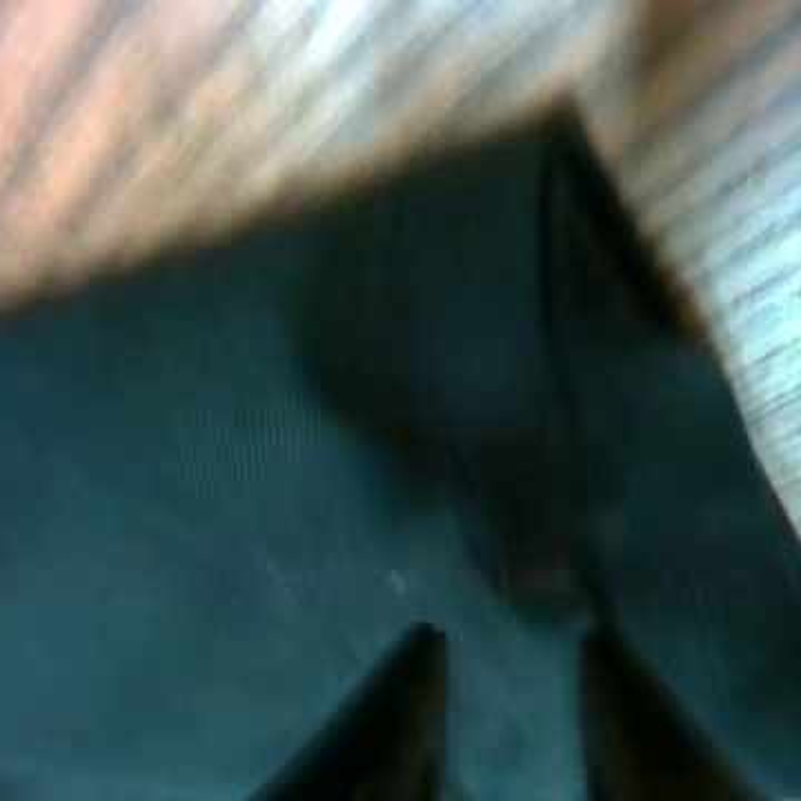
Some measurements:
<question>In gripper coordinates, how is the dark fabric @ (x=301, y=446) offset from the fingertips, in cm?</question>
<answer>left 3.1, then up 1.9, then forward 2.4</answer>
